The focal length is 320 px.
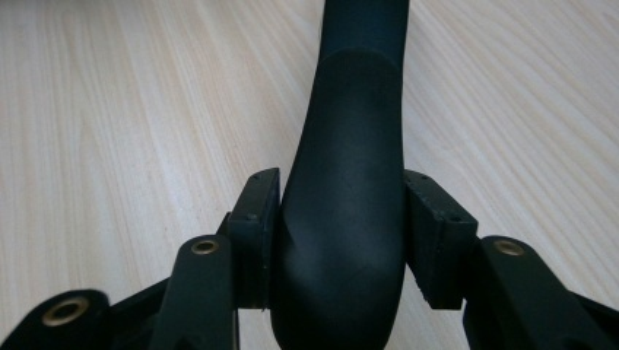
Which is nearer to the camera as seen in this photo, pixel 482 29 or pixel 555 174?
pixel 555 174

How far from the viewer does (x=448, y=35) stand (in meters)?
0.224

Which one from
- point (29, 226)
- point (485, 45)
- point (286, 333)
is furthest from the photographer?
point (485, 45)

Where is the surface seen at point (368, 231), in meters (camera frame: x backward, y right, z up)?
(-0.080, 0.015, -0.014)

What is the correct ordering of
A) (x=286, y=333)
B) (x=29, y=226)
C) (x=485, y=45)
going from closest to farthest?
(x=286, y=333), (x=29, y=226), (x=485, y=45)

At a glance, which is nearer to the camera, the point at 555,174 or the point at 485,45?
the point at 555,174

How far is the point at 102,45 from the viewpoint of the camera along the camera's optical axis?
0.228 meters

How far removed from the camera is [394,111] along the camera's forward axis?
10.5 cm

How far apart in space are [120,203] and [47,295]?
2.32 inches

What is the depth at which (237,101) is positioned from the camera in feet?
0.686

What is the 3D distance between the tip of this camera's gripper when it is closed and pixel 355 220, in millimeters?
32

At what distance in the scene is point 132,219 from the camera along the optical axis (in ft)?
0.601

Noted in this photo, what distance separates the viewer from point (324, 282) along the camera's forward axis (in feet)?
0.247

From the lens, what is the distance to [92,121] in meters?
0.207

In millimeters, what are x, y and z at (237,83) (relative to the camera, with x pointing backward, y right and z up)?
(-213, -48, 61)

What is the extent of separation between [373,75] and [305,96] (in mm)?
105

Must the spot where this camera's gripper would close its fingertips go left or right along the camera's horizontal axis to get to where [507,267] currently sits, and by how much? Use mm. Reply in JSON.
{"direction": "right", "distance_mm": 30}

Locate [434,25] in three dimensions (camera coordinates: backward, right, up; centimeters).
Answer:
(-22.7, 9.0, 10.8)

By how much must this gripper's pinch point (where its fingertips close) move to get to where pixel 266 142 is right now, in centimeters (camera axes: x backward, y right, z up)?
(-8.6, -3.5, 2.7)

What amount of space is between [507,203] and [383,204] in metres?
0.135

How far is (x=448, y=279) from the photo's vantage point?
0.074 m

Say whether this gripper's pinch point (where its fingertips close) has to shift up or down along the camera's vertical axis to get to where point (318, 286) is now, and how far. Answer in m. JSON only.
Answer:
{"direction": "down", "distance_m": 0.020}

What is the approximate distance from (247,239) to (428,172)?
0.145 m

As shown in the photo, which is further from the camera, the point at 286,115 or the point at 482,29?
the point at 482,29

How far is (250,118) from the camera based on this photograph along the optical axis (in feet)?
0.670

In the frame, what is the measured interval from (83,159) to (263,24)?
15.1 cm

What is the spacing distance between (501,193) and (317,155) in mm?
144
